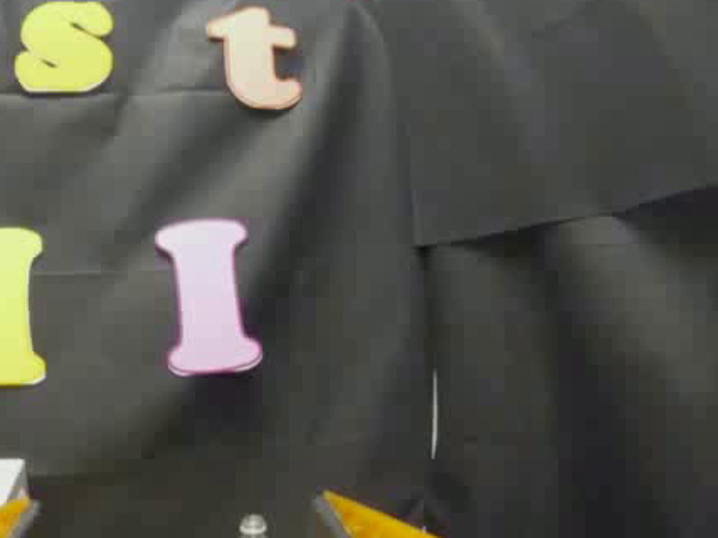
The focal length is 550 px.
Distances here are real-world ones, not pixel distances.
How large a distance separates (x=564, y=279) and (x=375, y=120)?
1.879ft

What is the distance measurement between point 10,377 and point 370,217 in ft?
2.52

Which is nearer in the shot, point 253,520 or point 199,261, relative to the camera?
point 253,520

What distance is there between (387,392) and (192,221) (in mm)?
527

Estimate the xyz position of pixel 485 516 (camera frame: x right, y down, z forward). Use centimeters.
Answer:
(27.8, 50.6, 90.7)

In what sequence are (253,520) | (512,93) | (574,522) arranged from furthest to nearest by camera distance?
(512,93)
(574,522)
(253,520)

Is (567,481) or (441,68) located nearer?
(567,481)

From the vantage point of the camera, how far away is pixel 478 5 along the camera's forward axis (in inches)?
38.23

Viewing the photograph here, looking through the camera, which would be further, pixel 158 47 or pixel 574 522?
pixel 158 47

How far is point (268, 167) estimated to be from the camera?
1007mm

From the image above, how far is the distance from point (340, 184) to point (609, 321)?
60.5 centimetres

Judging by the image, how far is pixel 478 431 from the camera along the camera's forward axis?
0.96 m

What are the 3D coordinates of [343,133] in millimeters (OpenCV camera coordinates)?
(-19, -323, 1119)

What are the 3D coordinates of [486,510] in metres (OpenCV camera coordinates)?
(0.278, 0.490, 0.908)

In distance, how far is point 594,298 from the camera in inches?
31.71

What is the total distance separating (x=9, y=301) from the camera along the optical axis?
75.2 cm

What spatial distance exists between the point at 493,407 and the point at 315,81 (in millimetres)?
815

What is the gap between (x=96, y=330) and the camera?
0.81m

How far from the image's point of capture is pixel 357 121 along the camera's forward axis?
1.15 meters

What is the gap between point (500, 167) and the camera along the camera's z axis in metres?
0.96

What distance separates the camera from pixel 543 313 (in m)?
0.88

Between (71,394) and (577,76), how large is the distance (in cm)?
105.2

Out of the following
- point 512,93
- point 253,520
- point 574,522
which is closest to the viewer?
point 253,520
